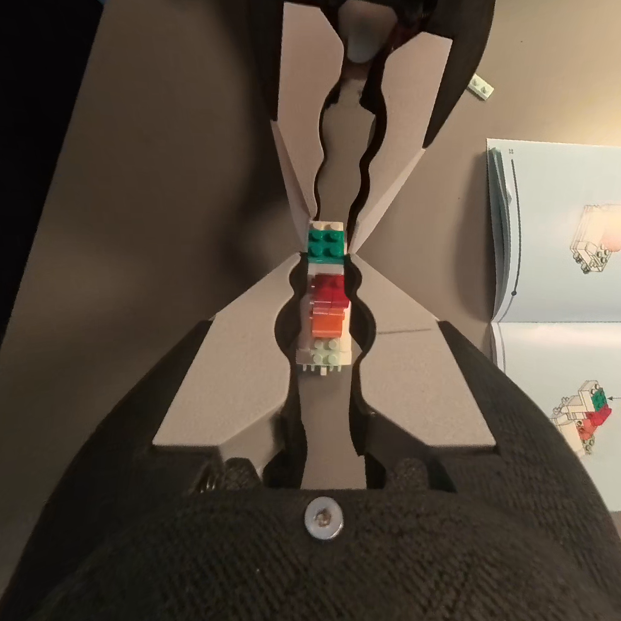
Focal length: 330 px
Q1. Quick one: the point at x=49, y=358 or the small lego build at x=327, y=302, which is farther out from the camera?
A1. When the small lego build at x=327, y=302 and the point at x=49, y=358 are compared by camera distance, the farther is the point at x=49, y=358.

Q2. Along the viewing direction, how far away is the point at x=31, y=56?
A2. The depth at the point at x=31, y=56 is 19 cm.

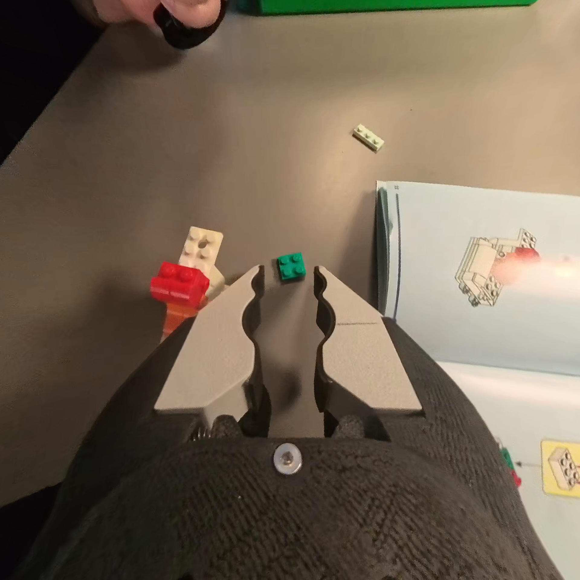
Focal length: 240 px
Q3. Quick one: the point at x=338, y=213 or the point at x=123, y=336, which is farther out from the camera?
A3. When the point at x=123, y=336 and the point at x=338, y=213 are compared by camera distance, the farther is the point at x=338, y=213.

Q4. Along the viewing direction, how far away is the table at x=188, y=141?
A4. The depth at the table at x=188, y=141 is 19 cm.

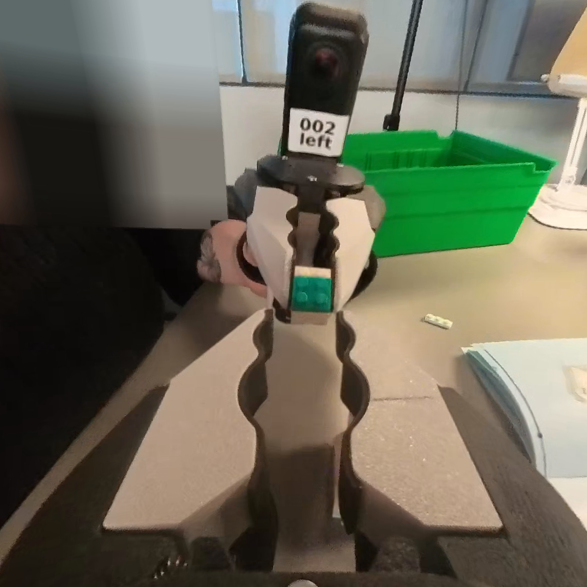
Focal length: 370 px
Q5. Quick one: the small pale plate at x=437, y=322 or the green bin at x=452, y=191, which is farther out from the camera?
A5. When the green bin at x=452, y=191 and the small pale plate at x=437, y=322 are compared by camera distance, the farther is the green bin.

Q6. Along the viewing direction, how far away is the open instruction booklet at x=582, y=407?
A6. The depth at the open instruction booklet at x=582, y=407 is 22 cm.

